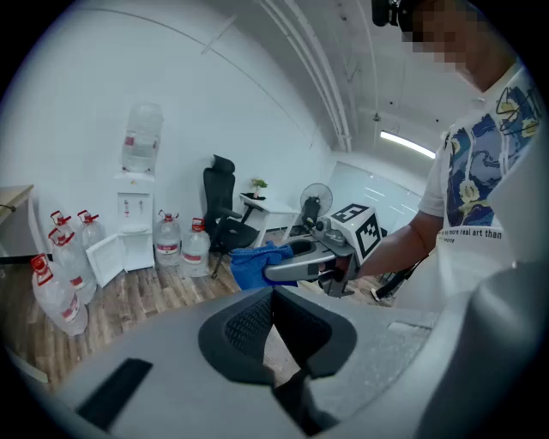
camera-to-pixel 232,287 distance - 121 cm
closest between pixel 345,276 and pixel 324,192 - Pixel 345,276
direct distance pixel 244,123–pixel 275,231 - 232 cm
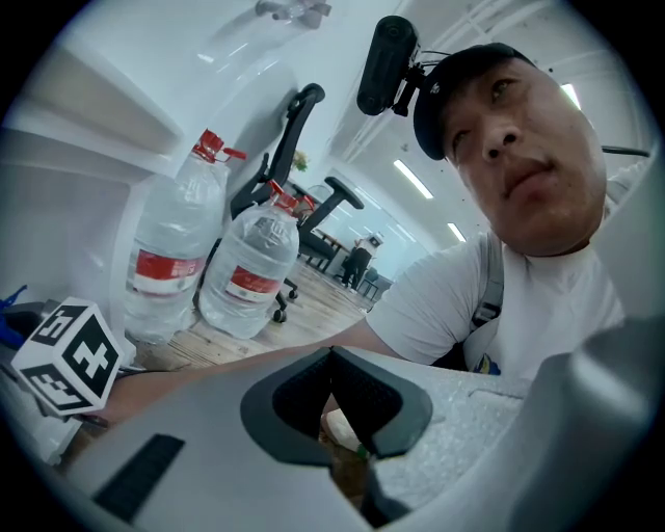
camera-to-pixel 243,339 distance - 49 cm
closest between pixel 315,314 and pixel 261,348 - Pixel 261,348
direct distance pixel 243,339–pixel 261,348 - 7 cm
